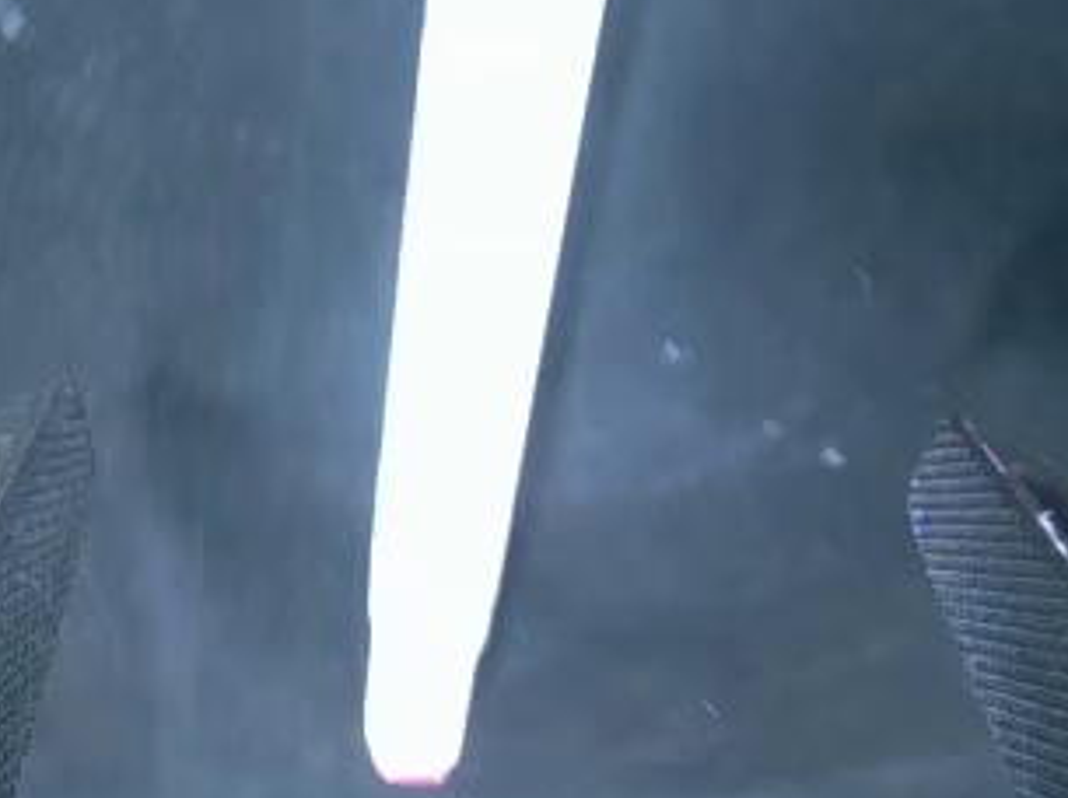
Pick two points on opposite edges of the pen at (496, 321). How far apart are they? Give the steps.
Real size ≈ 2.0 cm
Opposite edges: (395, 311), (565, 328)
Apparent size = √((565 − 395)² + (328 − 311)²) = 171 px
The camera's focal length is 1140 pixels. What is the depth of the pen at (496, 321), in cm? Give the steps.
Distance from the camera = focal length × real size / apparent size = 1140 × 2.0 / 171 = 13.3 cm
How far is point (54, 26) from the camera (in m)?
0.11
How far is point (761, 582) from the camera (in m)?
0.16
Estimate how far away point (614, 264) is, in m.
0.13
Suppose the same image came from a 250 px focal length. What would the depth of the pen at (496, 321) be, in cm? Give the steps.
Distance from the camera = focal length × real size / apparent size = 250 × 2.0 / 171 = 2.9 cm
